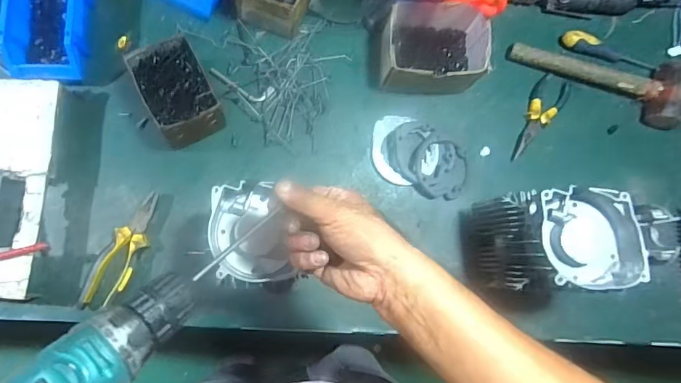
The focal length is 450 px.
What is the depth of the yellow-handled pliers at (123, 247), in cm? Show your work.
Edges: (153, 192), (89, 306)
True span across the line of sight: about 20.3 cm
Span in pixels = sqrt((153 - 89)^2 + (306 - 192)^2) = 131 px
Distance = focal length * true span / span in pixels = 450 * 20.3 / 131 = 69.7 cm
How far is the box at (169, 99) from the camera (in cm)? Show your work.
Edges: (145, 47), (194, 144)
True span across the line of sight: about 16.9 cm
Span in pixels = sqrt((194 - 145)^2 + (144 - 47)^2) = 109 px
Distance = focal length * true span / span in pixels = 450 * 16.9 / 109 = 69.8 cm
